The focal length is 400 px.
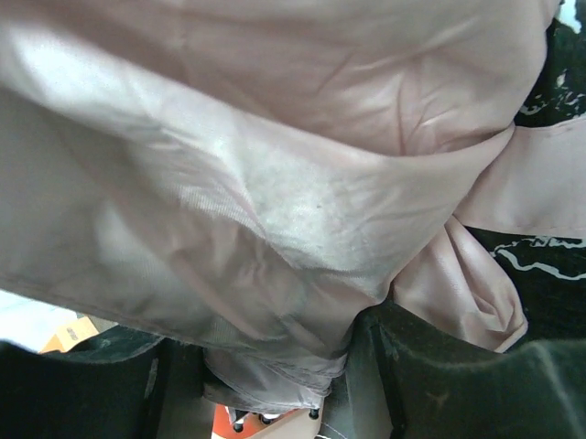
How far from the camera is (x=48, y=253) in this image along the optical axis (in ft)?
0.259

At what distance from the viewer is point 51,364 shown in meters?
0.032

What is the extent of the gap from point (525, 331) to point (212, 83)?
0.341 ft

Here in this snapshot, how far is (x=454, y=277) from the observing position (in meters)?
0.112

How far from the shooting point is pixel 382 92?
0.325 feet

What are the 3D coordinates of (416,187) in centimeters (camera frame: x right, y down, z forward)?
(3.1, -0.8, 10.1)

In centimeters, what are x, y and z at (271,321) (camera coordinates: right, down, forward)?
(-0.5, 2.5, 9.6)

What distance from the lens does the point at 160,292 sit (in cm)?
8.8

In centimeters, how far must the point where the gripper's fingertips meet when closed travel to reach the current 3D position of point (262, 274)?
5.4

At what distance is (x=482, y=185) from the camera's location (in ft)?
0.354

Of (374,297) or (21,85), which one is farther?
(374,297)

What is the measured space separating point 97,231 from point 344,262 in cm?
5.8

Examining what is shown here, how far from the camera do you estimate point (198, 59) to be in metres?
0.088

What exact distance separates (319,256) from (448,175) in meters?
0.040

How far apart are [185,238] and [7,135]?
4.0 cm

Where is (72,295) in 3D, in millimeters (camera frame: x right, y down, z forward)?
(-45, 16, 80)

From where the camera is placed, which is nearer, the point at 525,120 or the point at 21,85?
the point at 21,85

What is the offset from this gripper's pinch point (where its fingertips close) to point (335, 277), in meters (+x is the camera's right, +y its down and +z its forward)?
(0.015, -0.004, -0.048)

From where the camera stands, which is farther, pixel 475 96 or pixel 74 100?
pixel 475 96

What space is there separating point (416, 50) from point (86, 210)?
3.33 inches

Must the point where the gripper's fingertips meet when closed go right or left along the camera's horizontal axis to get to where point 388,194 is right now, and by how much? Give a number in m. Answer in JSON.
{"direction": "right", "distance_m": 0.027}

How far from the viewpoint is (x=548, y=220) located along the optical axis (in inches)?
3.83

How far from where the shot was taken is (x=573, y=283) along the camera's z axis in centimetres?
9.6

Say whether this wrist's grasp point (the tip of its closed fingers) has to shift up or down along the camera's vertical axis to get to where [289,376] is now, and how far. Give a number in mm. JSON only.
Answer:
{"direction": "down", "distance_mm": 24}
